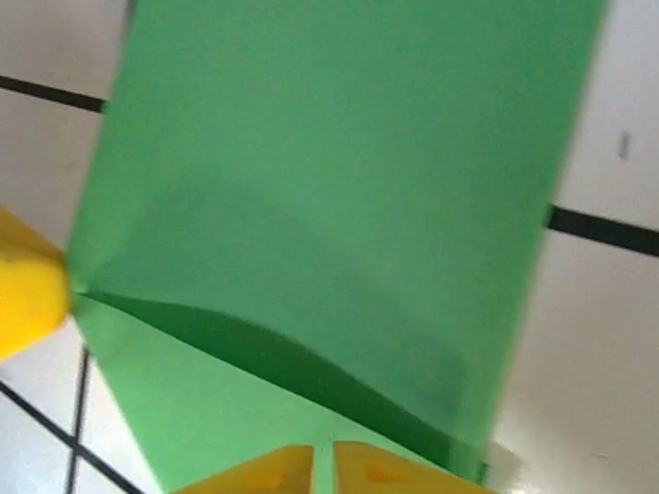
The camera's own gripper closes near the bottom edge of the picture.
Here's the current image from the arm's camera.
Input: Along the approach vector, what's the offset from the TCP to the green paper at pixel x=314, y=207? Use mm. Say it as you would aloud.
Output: fifty-four millimetres
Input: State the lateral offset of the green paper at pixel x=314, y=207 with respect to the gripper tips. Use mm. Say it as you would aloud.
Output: left by one millimetre
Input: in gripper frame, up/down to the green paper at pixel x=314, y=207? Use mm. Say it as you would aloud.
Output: up by twenty millimetres
